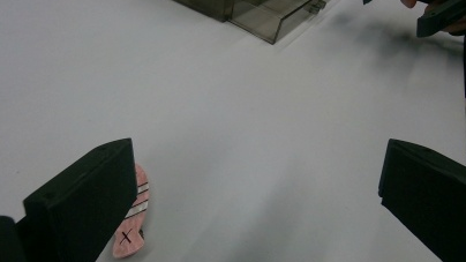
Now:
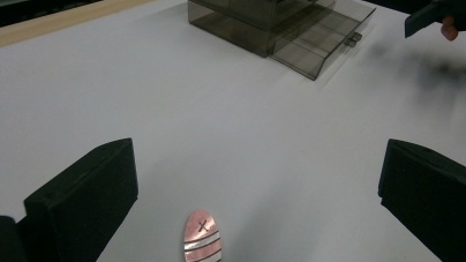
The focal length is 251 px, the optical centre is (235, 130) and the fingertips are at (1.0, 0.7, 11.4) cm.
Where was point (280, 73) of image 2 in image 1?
[239, 37]
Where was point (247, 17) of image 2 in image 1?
out of view
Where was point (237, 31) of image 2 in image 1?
out of view
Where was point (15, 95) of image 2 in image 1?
out of view
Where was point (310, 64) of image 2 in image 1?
[272, 29]
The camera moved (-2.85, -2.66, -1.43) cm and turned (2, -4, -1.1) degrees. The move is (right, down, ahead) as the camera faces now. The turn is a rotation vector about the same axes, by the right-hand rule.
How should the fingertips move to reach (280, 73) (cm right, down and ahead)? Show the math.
In image 1: (239, 37)
Lens distortion: small
Without the rotation = (239, 37) rotated by (-2, 4, 1.1) degrees = (258, 47)
Shift in y = 47 − 73 = -26 px
Pixels from centre = 47 − 130 = -83 px
Depth = (focal length × move down − pixels from centre × move ahead) / shift = (251 × (-2.66) − (-83) × (-1.43)) / (-26) = (-667.66 − 118.69) / (-26) = -786.35 / (-26) = 30.2 cm
Right of the camera = (x − centre x) × depth / focal length = (280 − 235) × 30.2 / 251 = 5.4 cm
Down from the camera = (y − centre y) × depth / focal length = (73 − 130) × 30.2 / 251 = -6.9 cm
Offset = (right, down, depth) − fingertips = (5.4, -6.9, 30.2) − (1.0, 0.7, 11.4) = (4.4, -7.6, 18.8) cm
Between the fingers? no
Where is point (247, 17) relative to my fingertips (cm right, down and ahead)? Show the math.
In image 1: out of view, so can't triangulate
Depth by eye ≈ 30.0 cm
Right of the camera = (x − centre x) × depth / focal length = (247 − 235) × 30.0 / 251 = 1.4 cm
Down from the camera = (y − centre y) × depth / focal length = (17 − 130) × 30.0 / 251 = -13.5 cm
Offset = (right, down, depth) − fingertips = (1.4, -13.5, 30.0) − (1.0, 0.7, 11.4) = (0.4, -14.2, 18.6) cm
Between the fingers? no
